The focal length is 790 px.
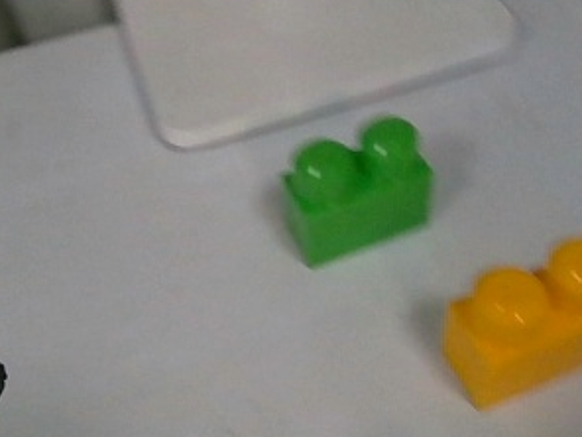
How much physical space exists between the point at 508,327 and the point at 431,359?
0.057m

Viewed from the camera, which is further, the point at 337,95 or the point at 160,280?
the point at 337,95

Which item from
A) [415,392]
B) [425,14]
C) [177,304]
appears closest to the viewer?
[415,392]

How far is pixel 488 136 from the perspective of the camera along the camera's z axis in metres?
0.426

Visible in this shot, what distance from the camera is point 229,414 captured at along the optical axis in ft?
1.079

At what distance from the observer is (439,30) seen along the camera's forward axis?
0.461m

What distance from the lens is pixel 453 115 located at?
1.441 ft

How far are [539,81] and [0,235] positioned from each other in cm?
31.0

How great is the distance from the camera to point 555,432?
313mm

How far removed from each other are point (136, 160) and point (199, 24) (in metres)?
0.106

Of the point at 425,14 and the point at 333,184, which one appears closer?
the point at 333,184

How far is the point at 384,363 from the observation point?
339 millimetres

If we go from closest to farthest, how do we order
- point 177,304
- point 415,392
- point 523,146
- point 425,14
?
1. point 415,392
2. point 177,304
3. point 523,146
4. point 425,14

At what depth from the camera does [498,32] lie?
456mm

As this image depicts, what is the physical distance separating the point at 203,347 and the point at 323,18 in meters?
0.229

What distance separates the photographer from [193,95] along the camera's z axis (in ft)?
1.455

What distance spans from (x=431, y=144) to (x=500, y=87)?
2.44 inches

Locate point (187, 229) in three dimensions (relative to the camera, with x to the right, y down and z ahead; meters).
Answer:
(-0.053, 0.005, 0.400)

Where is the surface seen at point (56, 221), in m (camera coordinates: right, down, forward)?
(-0.126, 0.002, 0.413)

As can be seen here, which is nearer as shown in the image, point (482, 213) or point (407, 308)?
point (407, 308)

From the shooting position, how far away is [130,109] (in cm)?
47.1

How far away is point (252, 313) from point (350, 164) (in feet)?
0.268

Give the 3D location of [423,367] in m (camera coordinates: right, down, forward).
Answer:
(0.055, 0.062, 0.336)
